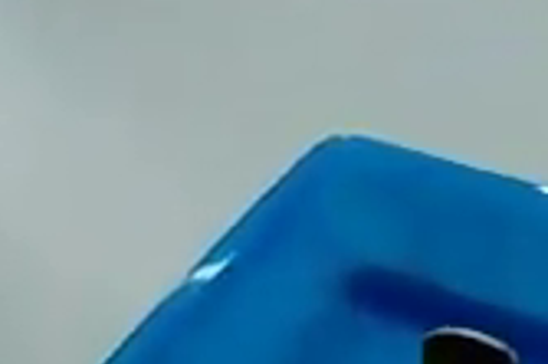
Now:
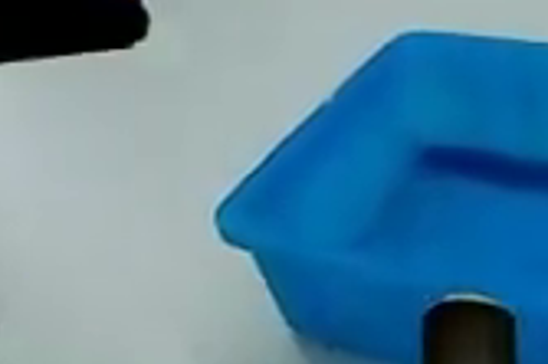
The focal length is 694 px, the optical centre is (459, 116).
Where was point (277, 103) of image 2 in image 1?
[205, 166]
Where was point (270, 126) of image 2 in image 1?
[193, 199]
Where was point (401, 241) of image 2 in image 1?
out of view
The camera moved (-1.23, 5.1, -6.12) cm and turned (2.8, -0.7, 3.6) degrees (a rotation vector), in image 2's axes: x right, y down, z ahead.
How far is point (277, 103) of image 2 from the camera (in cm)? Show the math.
Match in image 1: (205, 166)
Lens distortion: too large to triangulate
Estimated depth ≈ 35.8 cm
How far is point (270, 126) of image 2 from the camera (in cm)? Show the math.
Match in image 1: (193, 199)
Lens distortion: too large to triangulate
Estimated depth ≈ 33.9 cm
